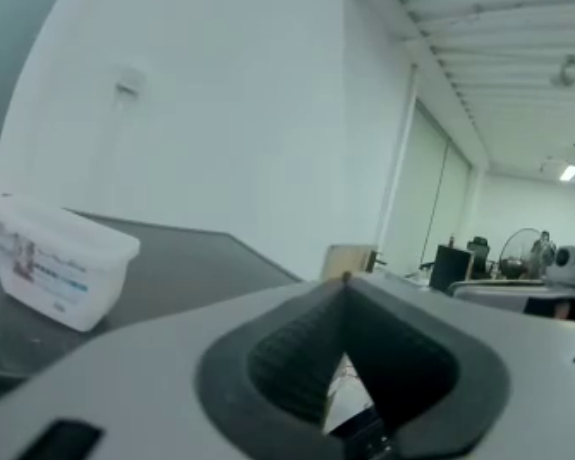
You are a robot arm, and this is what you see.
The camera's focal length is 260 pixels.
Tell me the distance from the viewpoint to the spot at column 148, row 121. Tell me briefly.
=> In camera coordinates, the spot at column 148, row 121 has a depth of 88.5 cm.
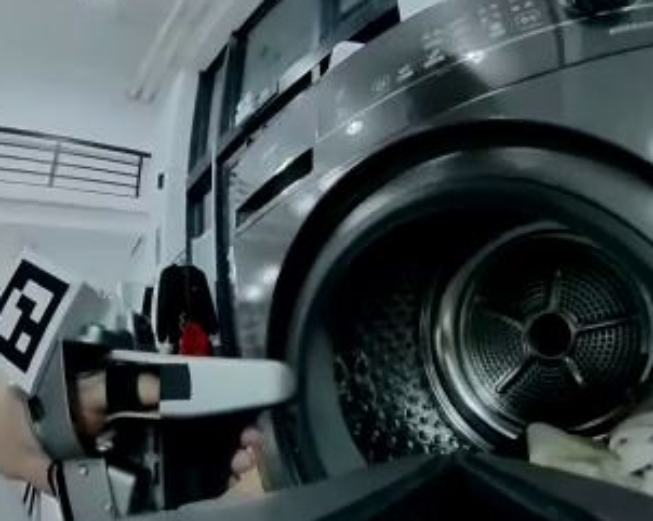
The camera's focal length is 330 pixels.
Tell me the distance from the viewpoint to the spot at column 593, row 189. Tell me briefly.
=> In camera coordinates, the spot at column 593, row 189 has a depth of 15.7 cm.
